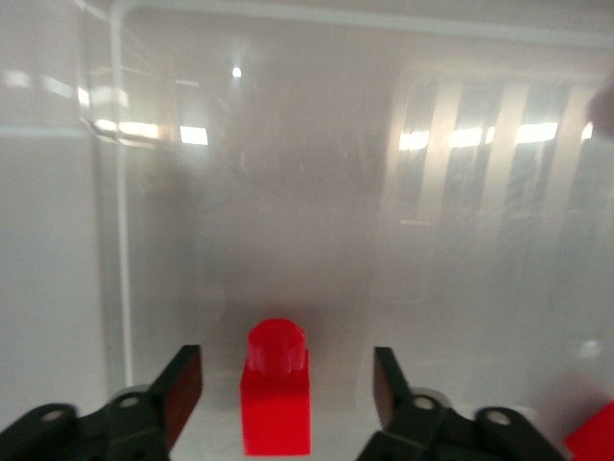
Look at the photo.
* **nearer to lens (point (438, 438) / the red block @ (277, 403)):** point (438, 438)
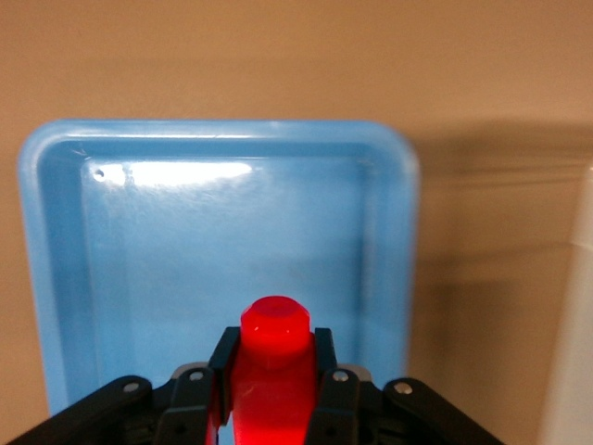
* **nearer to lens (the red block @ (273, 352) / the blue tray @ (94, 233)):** red block
